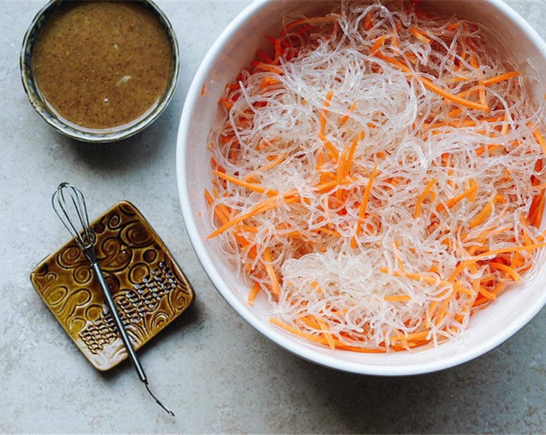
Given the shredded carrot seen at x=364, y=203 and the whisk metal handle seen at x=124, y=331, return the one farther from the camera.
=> The whisk metal handle.
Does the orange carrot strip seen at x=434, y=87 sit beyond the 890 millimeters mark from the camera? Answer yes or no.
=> No.
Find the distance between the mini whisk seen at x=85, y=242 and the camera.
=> Approximately 615 millimeters.
